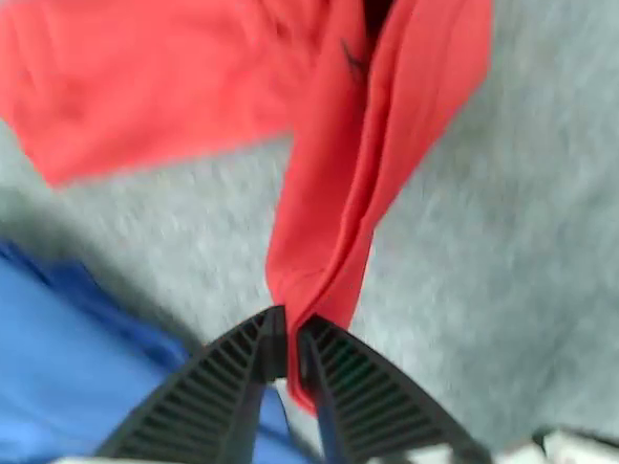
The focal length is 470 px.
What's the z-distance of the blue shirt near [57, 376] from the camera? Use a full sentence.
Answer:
From the look of it, the blue shirt near [57, 376] is 8.9 in from the camera.
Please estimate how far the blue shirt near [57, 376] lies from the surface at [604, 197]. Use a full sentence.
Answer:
The blue shirt near [57, 376] and the surface at [604, 197] sit about 10.7 in from each other.
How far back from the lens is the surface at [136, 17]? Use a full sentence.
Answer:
From where the picture was taken, the surface at [136, 17] is about 9.1 in away.
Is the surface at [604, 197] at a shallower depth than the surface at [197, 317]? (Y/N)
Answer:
Y
